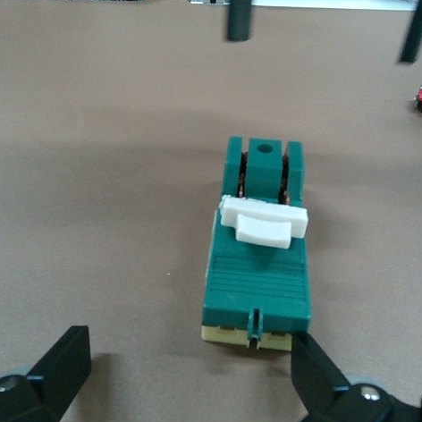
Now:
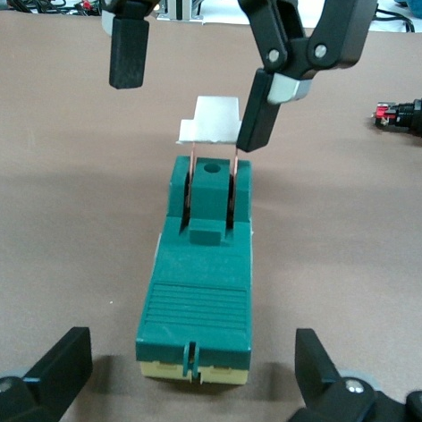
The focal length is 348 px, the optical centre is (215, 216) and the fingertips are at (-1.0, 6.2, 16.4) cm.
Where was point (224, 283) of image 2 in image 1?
[282, 257]
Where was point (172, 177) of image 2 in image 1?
[227, 156]
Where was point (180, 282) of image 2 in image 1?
[240, 255]
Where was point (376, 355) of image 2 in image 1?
out of view
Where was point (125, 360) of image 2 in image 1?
[185, 326]
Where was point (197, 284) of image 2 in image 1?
[256, 257]
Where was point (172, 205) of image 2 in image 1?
[227, 183]
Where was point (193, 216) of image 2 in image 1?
[247, 194]
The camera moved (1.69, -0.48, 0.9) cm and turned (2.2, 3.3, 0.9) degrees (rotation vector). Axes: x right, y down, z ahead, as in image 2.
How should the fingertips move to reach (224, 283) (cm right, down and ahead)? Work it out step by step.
In image 1: (282, 257)
Lens distortion: small
Corrected for the turn = (282, 257) rotated by (-2.2, -3.3, -0.9) degrees = (262, 269)
Parallax in x = 262 - 224 = 38 px
Pixels from centre = 262 - 215 = 47 px
Depth = (focal length * move right - pixels from centre * move ahead) / parallax = (348 * 1.69 - 47 * 0.9) / 38 = (588.12 - 42.3) / 38 = 545.82 / 38 = 14.4 cm
Right of the camera = (x - centre x) * depth / focal length = (224 - 215) * 14.4 / 348 = 0.4 cm
Down from the camera = (y - centre y) * depth / focal length = (283 - 216) * 14.4 / 348 = 2.8 cm
From the fingertips = (right, down, depth) - fingertips = (0.4, 2.8, 14.4) - (-1.0, 6.2, 16.4) = (1.4, -3.4, -2.0) cm
Between the fingers? no
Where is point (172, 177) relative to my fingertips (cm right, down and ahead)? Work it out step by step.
In image 1: (227, 156)
Lens distortion: small
Corrected for the turn = (227, 156) rotated by (-2.2, -3.3, -0.9) degrees = (206, 170)
Parallax in x = 206 - 172 = 34 px
Pixels from centre = 206 - 215 = -9 px
Depth = (focal length * move right - pixels from centre * move ahead) / parallax = (348 * 1.69 - (-9) * 0.9) / 34 = (588.12 - (-8.1)) / 34 = 596.22 / 34 = 17.5 cm
Right of the camera = (x - centre x) * depth / focal length = (172 - 215) * 17.5 / 348 = -2.2 cm
Down from the camera = (y - centre y) * depth / focal length = (177 - 216) * 17.5 / 348 = -2.0 cm
From the fingertips = (right, down, depth) - fingertips = (-2.2, -2.0, 17.5) - (-1.0, 6.2, 16.4) = (-1.2, -8.2, 1.1) cm
Between the fingers? no
